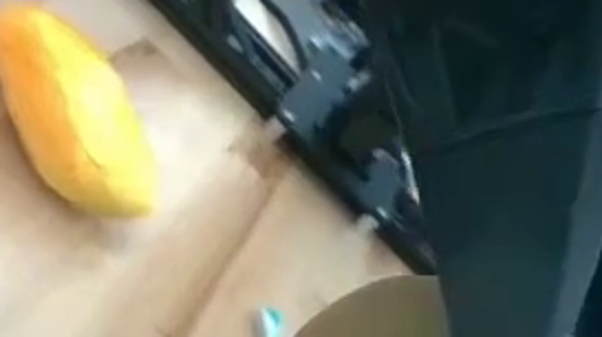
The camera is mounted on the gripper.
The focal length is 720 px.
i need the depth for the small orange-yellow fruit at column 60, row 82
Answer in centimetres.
33.5 centimetres
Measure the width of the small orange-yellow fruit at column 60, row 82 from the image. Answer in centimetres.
5.5 centimetres
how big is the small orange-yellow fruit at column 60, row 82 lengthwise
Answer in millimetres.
112 millimetres
